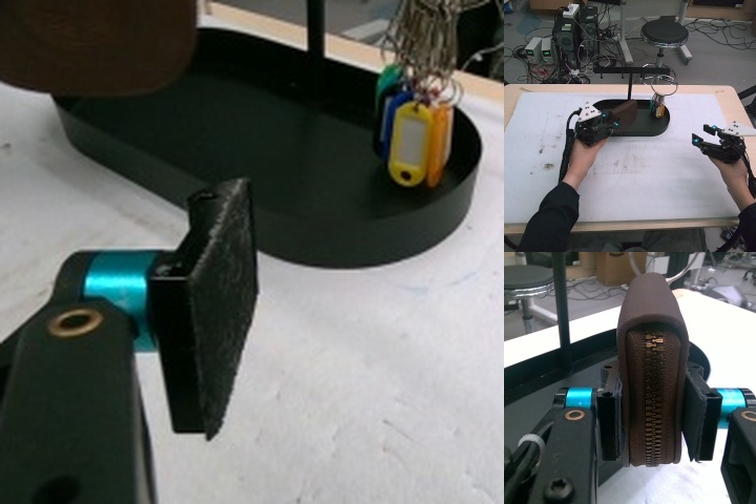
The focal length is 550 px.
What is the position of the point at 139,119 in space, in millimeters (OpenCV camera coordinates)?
(-75, -91, 393)

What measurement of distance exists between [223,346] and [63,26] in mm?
224

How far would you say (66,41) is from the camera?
10.63 inches

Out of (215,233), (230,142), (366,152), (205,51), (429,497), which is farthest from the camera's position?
(205,51)

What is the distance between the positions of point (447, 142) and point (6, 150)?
276 mm

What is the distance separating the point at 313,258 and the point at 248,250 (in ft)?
0.518

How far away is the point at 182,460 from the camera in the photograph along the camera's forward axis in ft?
0.664

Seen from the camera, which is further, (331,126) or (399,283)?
(331,126)

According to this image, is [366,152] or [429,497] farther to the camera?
[366,152]

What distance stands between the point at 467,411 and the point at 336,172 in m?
0.169

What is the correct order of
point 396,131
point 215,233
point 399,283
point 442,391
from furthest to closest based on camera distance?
point 396,131
point 399,283
point 442,391
point 215,233

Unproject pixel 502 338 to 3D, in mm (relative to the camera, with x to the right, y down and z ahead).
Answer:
(108, 38, 222)

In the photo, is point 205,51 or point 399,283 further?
point 205,51

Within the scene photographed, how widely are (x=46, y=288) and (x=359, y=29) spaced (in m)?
1.863

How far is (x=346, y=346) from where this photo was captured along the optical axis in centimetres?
23.0

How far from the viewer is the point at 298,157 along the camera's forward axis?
0.341 m

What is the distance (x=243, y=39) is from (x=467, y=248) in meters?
0.249

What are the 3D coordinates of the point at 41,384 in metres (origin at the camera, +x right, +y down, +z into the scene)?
(-0.023, 0.015, 0.066)

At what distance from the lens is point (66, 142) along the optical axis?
380mm

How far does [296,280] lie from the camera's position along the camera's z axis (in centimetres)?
26.3

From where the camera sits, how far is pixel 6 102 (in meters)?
0.433

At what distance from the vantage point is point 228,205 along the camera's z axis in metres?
0.098

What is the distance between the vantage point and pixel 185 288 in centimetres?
7.8
